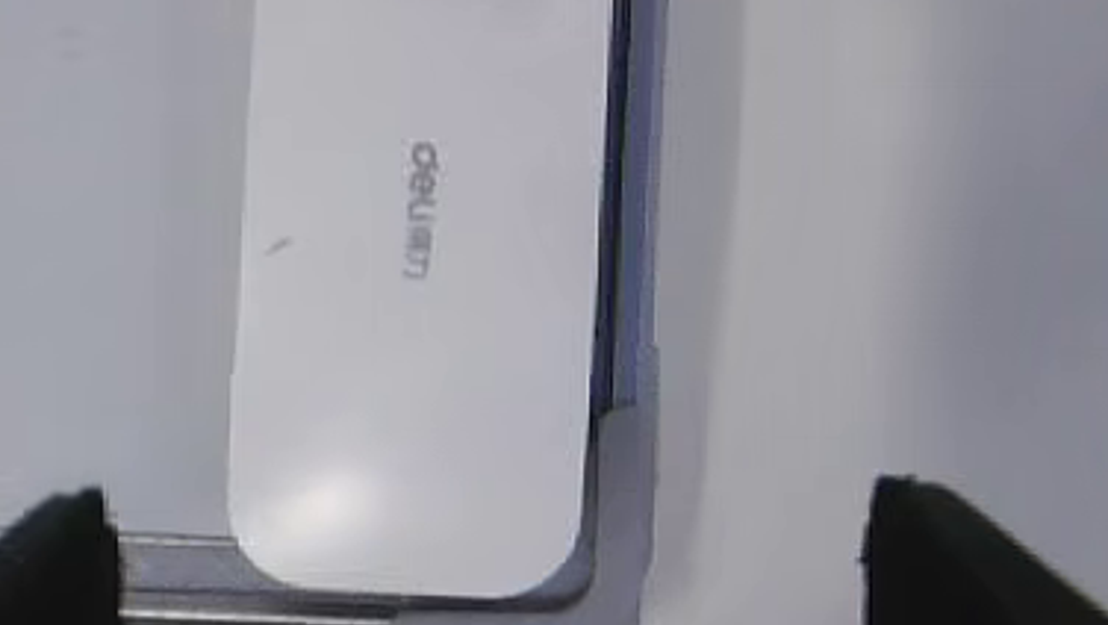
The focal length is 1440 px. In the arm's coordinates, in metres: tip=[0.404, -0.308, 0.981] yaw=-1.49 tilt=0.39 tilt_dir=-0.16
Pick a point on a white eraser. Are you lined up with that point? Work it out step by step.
White eraser: pixel (431, 33)
Spot straight below the gripper: (402, 387)
Error right in the picture ≈ 0.006 m
Error up in the picture ≈ 0.061 m
Picture right, in the arm's axes = (cos(yaw), sin(yaw)) = (cos(-1.49), sin(-1.49)) = (0.081, -0.997)
Picture up, in the arm's axes = (-sin(yaw), cos(yaw)) = (0.997, 0.081)
Move = error right * picture right + error up * picture up = 0.006 * (0.081, -0.997) + 0.061 * (0.997, 0.081) = (0.061, -0.001) m
New position = tip + move = (0.404, -0.308) + (0.061, -0.001) = (0.465, -0.309) m
Length of the move = sqrt(0.061^2 + (-0.001)^2) = 0.061 m
Lined up (within 0.02 m)? 0.061 >= 0.02, so no
